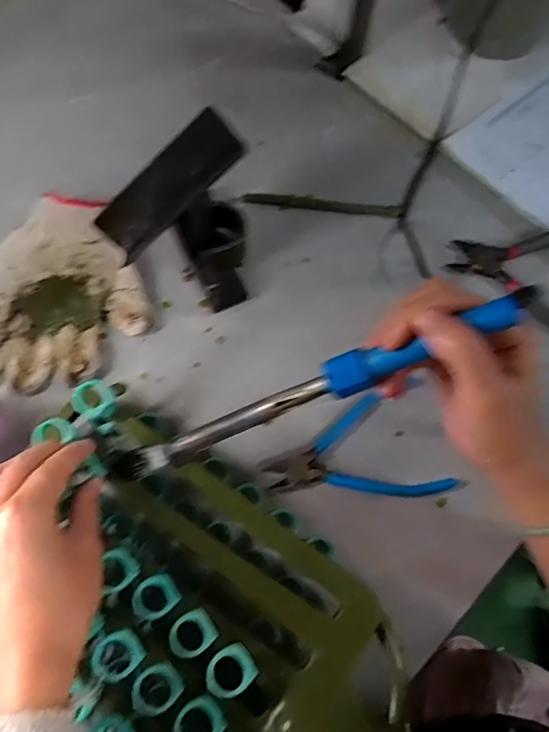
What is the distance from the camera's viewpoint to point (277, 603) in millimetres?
354

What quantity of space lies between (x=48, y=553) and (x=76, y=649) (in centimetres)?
5.4

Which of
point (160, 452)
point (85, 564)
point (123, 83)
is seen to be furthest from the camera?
point (123, 83)

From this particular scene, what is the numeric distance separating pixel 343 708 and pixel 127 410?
27.8cm

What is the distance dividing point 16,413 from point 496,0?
1.939 ft

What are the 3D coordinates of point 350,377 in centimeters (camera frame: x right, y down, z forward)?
(4.4, 0.8, 31.6)

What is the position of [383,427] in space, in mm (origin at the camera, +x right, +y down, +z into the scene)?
(92, 53, 450)

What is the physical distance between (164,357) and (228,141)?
18.4cm

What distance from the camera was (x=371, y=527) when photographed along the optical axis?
412 mm

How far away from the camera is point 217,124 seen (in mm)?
436

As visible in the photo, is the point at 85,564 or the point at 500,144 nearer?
the point at 85,564

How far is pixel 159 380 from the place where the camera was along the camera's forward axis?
1.561ft

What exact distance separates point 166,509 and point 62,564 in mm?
96

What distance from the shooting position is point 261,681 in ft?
1.081

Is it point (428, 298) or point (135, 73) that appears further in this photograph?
point (135, 73)

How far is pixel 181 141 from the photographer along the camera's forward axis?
0.442 metres

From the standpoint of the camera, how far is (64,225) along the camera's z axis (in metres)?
0.503

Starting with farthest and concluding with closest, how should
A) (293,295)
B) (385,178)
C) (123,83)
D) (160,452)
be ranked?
1. (123,83)
2. (385,178)
3. (293,295)
4. (160,452)

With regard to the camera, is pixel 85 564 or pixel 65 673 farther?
pixel 85 564

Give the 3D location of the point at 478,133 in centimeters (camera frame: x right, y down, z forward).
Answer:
(23.4, -26.4, 64.1)

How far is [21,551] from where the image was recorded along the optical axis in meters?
0.284

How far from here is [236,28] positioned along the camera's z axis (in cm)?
68.4

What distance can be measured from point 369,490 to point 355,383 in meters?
0.143
